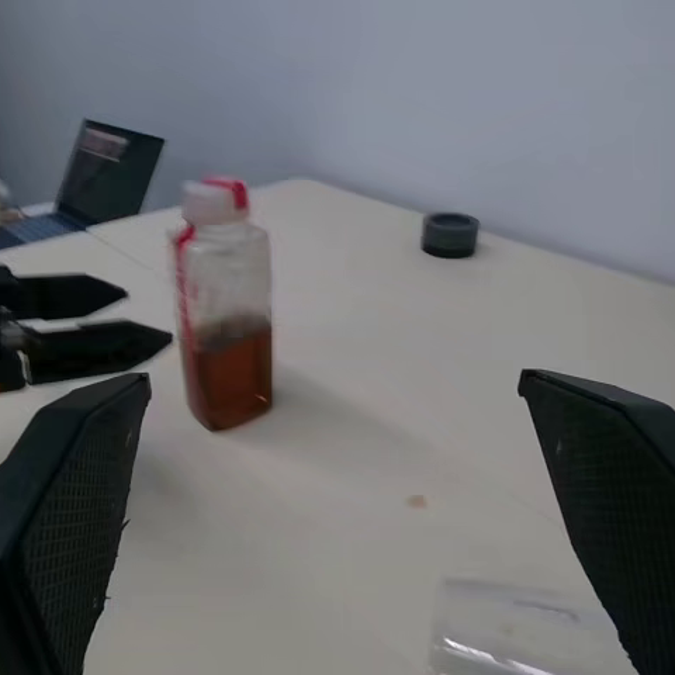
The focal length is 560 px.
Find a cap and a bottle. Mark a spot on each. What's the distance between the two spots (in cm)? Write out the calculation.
Cap: at (218, 200), depth ≈ 31.3 cm
Bottle: at (221, 252), depth ≈ 32.1 cm
Offset in the image plane ≈ 2.8 cm
Depth offset = 32.1 - 31.3 = 0.8 cm
Straight-line distance = √(offset in the image plane² + depth offset²) = √(2.8² + 0.8²) = 2.9 cm
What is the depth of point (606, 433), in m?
0.08
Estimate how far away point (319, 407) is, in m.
0.39
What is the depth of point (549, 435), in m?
0.09
